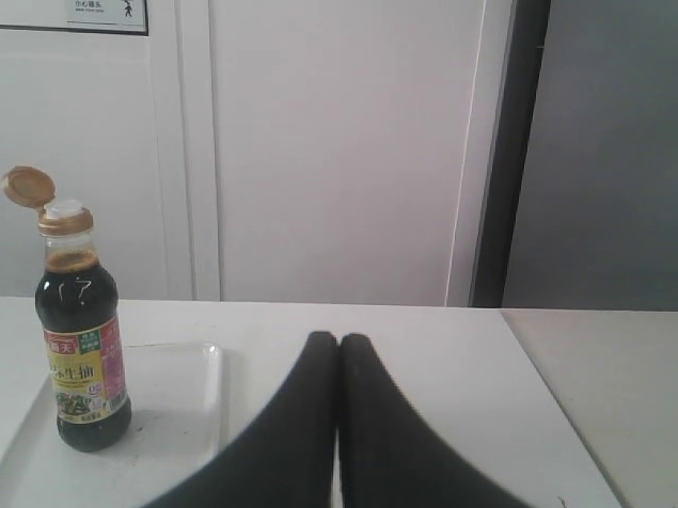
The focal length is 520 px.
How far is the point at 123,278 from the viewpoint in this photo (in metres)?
1.252

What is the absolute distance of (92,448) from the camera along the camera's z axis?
51.7cm

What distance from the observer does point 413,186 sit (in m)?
1.180

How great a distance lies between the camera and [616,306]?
1.179m

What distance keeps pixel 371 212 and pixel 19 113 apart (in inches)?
30.38

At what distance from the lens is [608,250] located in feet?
3.706

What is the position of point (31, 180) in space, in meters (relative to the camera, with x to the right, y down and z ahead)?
(-0.256, -0.061, 0.440)

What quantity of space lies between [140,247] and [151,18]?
495 mm

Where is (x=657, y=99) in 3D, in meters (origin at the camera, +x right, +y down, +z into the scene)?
(0.599, -0.291, 0.991)

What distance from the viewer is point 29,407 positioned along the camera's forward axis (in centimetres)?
57.7

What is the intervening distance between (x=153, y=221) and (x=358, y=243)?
471 millimetres

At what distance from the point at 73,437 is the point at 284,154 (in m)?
0.753

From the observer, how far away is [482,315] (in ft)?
2.631

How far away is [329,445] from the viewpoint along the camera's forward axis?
0.255 ft

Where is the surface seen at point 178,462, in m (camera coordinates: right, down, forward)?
(-0.153, 0.198, 0.514)

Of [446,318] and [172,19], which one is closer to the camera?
[446,318]

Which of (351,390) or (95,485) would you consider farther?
(95,485)

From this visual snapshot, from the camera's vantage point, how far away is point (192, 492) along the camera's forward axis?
6.1 centimetres

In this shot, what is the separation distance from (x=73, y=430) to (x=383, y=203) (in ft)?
2.700

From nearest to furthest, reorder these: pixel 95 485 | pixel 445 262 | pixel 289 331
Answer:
1. pixel 95 485
2. pixel 289 331
3. pixel 445 262

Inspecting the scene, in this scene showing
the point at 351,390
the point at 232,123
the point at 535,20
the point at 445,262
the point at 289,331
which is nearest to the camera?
the point at 351,390

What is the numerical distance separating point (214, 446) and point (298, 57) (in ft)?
2.602

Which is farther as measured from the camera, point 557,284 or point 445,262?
point 445,262
